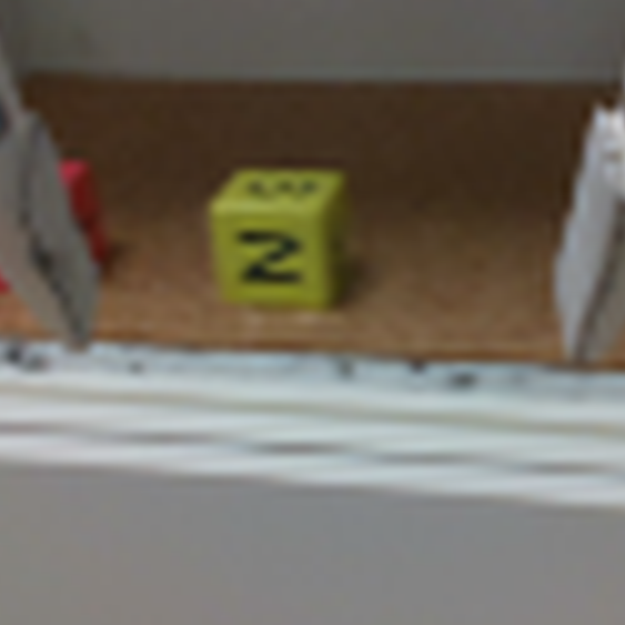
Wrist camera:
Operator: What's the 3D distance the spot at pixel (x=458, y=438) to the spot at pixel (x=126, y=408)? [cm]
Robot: ~9.9 centimeters
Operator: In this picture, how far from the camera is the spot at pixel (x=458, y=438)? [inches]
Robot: ~11.5 inches
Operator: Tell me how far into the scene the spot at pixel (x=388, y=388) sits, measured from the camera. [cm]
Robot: ~31.6 centimeters
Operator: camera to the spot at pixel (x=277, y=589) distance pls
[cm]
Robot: ~29.5 centimeters
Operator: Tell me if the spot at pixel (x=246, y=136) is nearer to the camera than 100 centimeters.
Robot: yes
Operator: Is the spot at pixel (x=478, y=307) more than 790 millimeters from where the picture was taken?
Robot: no
